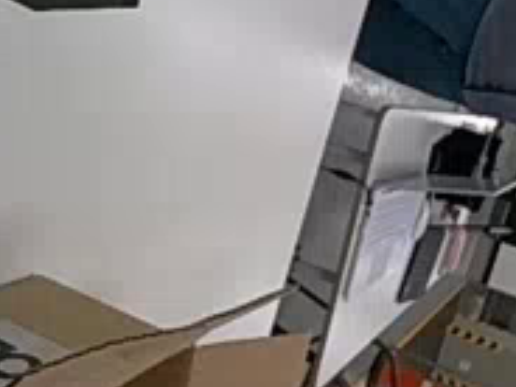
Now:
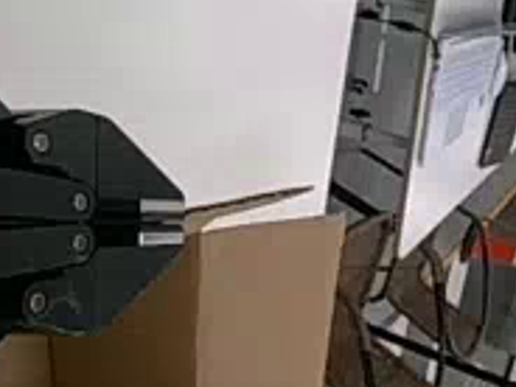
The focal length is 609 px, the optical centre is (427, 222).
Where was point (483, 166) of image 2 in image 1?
[401, 302]
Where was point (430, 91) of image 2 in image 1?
[360, 233]
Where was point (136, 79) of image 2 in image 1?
[142, 237]
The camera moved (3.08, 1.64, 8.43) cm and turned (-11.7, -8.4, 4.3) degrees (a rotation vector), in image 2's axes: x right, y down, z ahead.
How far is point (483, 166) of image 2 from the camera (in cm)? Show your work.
In image 1: (401, 302)
Lens distortion: small
Corrected for the turn = (401, 302) rotated by (11.7, 8.4, -4.3) degrees = (492, 175)
Disparity in x = 492 - 483 = 9 px, too small to triangulate
Estimated depth ≈ 161.3 cm
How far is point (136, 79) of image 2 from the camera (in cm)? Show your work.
In image 1: (142, 237)
Lens distortion: small
Corrected for the turn = (142, 237) rotated by (11.7, 8.4, -4.3) degrees = (239, 131)
Disparity in x = 239 - 136 = 103 px
Pixels from centre = 239 - 427 = -188 px
Depth = (focal length * move right - pixels from centre * move ahead) / disparity = (609 * 3.08 - (-188) * 8.43) / 103 = (1875.72 - (-1584.84)) / 103 = 3460.56 / 103 = 33.6 cm
